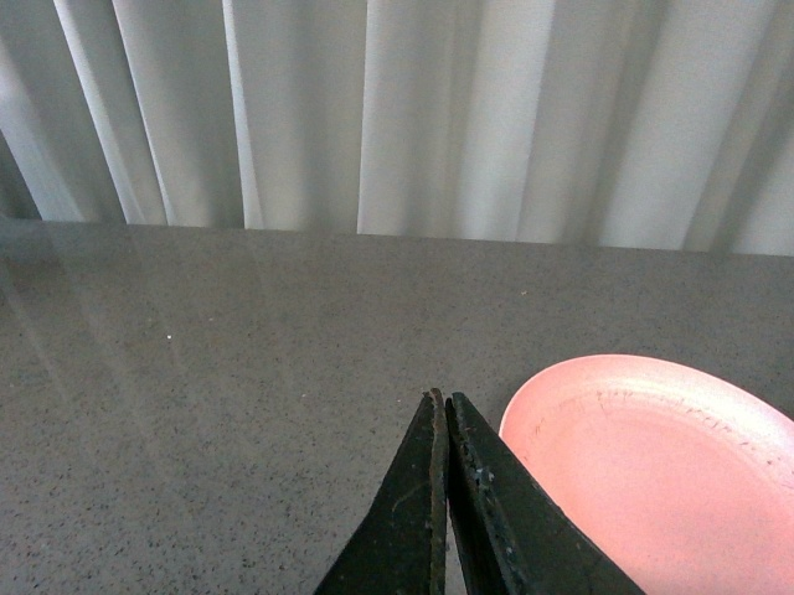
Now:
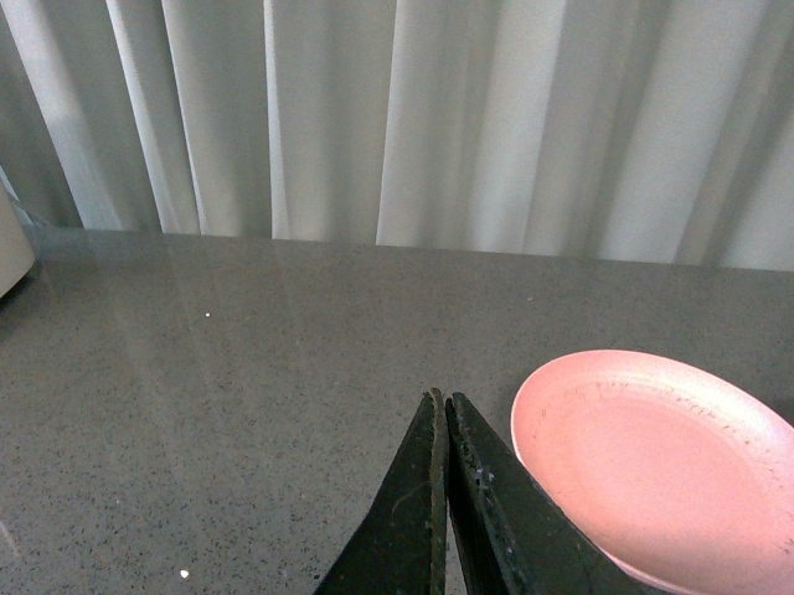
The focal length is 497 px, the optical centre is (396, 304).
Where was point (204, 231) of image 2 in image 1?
[170, 220]
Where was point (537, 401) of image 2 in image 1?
[530, 415]
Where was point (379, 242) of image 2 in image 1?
[360, 229]
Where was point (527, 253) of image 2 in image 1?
[522, 241]
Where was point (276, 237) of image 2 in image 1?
[248, 226]
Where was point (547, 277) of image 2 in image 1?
[543, 267]
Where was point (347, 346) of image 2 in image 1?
[320, 351]
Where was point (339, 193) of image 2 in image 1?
[315, 178]
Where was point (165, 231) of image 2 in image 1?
[129, 221]
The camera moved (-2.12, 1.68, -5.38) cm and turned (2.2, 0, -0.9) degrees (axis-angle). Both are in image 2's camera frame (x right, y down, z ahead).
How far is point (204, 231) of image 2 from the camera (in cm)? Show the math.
Same point in image 1: (170, 220)
Lens distortion: small
Corrected for the turn = (170, 220) rotated by (-2.2, 0, 0.9) degrees = (173, 236)
Shift in x = 173 - 204 = -31 px
Pixels from centre = 173 - 396 = -223 px
Depth = (focal length * move right - pixels from centre * move ahead) / shift = (497 * (-2.12) - (-223) * (-5.38)) / (-31) = (-1053.64 - 1199.74) / (-31) = -2253.38 / (-31) = 72.7 cm
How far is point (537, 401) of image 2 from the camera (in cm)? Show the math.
Same point in image 1: (530, 415)
Lens distortion: small
Corrected for the turn = (530, 415) rotated by (-2.2, 0, 0.9) degrees = (529, 437)
Shift in y = 437 - 401 = 36 px
Pixels from centre = 437 - 304 = 133 px
Depth = (focal length * move down - pixels from centre * move ahead) / shift = (497 * 1.68 - 133 * (-5.38)) / 36 = (834.96 - (-715.54)) / 36 = 1550.5 / 36 = 43.1 cm
